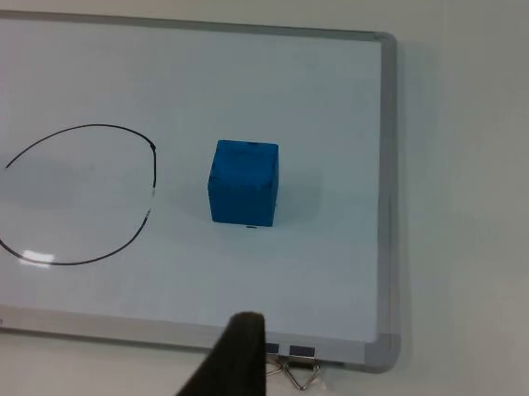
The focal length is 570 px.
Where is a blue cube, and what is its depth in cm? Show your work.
Location: (245, 184)
Opposite edges: (239, 224), (246, 141)
Size in the image = sqrt((246 - 239)^2 + (224 - 141)^2) = 83 px
Real size: about 6.8 cm
Distance from the camera = focal length * real size / size in the image = 570 * 6.8 / 83 = 46.7 cm
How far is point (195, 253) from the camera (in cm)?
45.0
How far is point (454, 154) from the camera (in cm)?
52.6
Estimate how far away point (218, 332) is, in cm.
40.7
